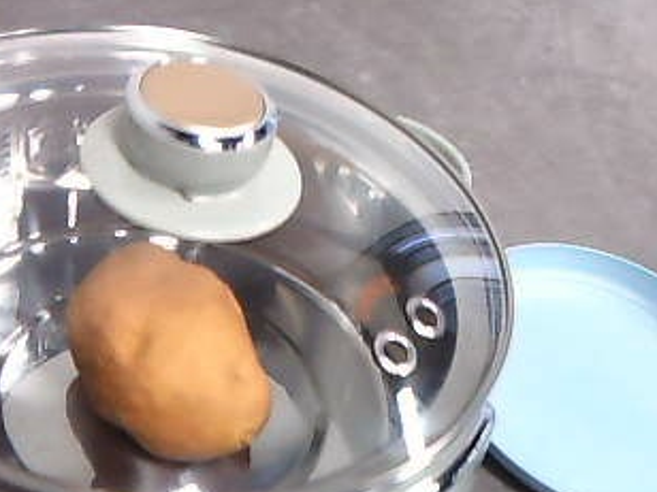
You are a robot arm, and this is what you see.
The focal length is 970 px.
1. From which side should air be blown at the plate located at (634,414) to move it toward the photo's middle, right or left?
right
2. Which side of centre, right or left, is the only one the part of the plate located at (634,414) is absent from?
left
